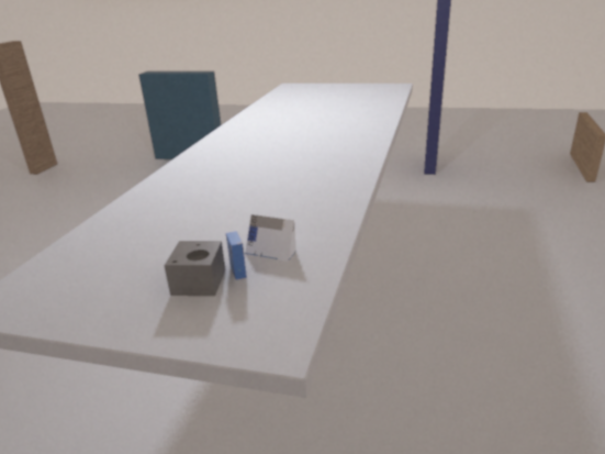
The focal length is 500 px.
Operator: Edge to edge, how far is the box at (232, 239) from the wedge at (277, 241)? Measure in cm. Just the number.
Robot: 3.1
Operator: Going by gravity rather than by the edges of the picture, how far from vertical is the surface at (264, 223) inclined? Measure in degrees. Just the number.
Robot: 31
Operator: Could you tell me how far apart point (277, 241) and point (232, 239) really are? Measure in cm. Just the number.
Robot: 8.8
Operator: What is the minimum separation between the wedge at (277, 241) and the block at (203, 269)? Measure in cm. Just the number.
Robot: 5.3
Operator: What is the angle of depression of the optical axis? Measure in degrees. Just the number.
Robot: 26
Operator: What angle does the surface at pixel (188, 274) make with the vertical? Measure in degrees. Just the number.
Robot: 0
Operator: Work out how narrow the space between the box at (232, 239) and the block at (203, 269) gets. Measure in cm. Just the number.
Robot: 0.8
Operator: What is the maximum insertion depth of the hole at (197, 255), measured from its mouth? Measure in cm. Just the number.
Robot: 1.0
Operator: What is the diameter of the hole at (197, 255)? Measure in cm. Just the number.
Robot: 3.3
